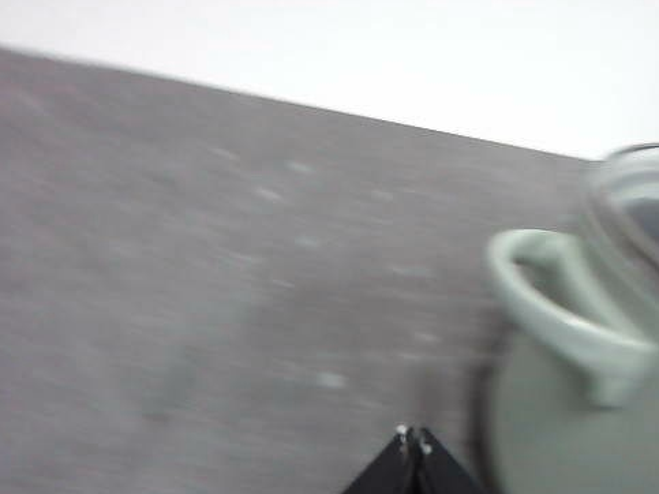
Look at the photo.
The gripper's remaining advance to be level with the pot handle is 5.7 centimetres.
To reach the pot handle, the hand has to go right.
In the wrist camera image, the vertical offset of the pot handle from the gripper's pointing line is 0.3 centimetres up.
